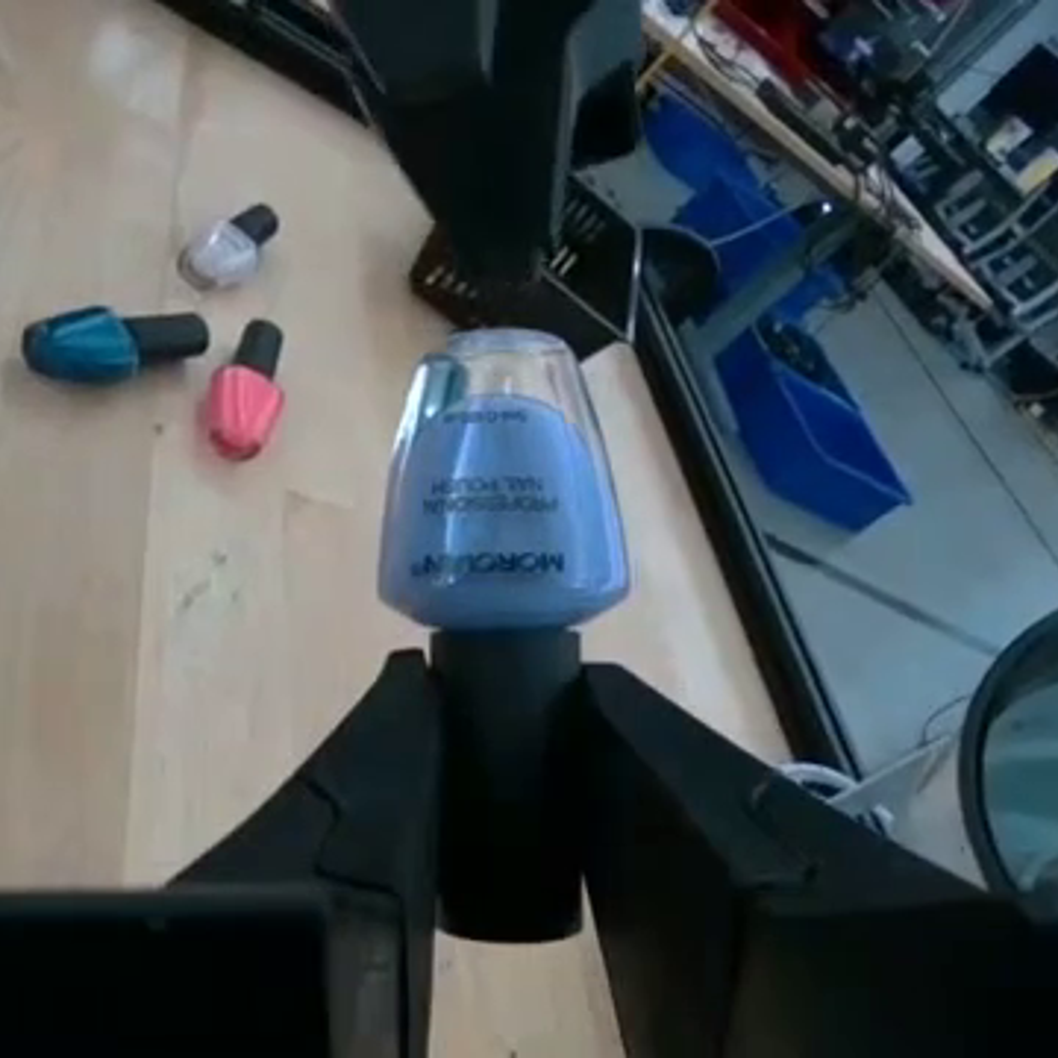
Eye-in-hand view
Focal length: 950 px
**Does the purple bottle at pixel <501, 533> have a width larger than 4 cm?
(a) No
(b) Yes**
a

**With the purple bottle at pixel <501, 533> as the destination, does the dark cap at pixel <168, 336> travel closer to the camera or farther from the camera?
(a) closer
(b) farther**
a

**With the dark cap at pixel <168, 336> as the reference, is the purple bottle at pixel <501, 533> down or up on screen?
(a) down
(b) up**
a

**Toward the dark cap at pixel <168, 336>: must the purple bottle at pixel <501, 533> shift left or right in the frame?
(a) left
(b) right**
a

